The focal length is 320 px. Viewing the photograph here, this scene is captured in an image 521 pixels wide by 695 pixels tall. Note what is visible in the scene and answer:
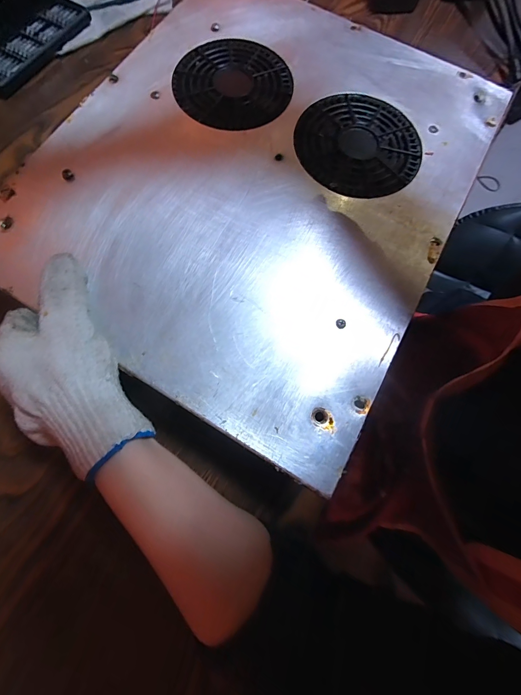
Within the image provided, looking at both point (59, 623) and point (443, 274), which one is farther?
point (443, 274)

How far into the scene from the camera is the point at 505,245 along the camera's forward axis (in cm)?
61.5

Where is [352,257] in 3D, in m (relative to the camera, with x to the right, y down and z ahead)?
(0.070, -0.072, 0.256)

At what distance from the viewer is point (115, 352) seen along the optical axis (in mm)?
219

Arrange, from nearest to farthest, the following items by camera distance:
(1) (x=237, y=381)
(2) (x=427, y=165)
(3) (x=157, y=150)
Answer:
(1) (x=237, y=381) < (3) (x=157, y=150) < (2) (x=427, y=165)

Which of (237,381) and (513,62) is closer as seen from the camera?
(237,381)

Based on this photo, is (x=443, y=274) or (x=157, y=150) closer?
(x=157, y=150)

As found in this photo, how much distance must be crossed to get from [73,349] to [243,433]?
0.12m

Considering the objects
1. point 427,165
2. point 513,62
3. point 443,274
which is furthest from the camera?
point 443,274

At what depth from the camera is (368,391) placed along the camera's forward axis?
24.1 centimetres

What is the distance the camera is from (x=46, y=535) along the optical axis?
254 mm

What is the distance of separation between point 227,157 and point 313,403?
21.5 centimetres

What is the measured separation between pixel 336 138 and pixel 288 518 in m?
0.32

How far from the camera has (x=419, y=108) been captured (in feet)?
0.96

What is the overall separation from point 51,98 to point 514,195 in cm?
150.9

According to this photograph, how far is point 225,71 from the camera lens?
0.28 m

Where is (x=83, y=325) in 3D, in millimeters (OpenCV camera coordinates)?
(-119, -15, 201)

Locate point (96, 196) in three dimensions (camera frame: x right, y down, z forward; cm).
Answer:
(-13.6, -12.5, 23.8)

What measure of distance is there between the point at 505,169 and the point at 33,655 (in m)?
1.73

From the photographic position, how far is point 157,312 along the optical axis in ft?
0.74

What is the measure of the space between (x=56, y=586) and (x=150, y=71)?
446 millimetres

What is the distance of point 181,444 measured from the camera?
273mm

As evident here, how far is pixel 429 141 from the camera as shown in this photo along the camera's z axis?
28.7 cm
